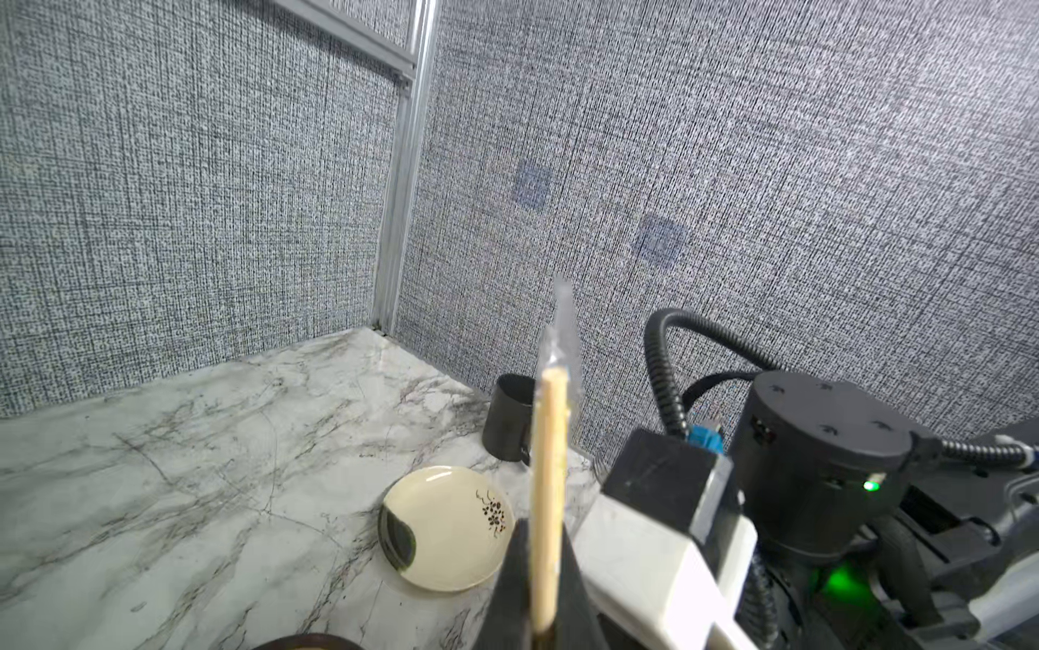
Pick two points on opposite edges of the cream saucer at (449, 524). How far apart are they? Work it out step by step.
Actual span ≈ 13.7 cm
Edges: (422, 589), (463, 466)
Span in the image = √((463 - 422)² + (589 - 466)²) = 130 px
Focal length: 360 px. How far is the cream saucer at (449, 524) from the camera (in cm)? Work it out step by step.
Distance from the camera = focal length · actual span / span in the image = 360 · 13.7 / 130 = 37.9 cm
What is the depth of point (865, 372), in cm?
48.1
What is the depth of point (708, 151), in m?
0.50
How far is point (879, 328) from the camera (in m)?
0.47
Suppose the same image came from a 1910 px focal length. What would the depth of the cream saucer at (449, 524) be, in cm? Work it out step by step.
Distance from the camera = focal length · actual span / span in the image = 1910 · 13.7 / 130 = 201.3 cm
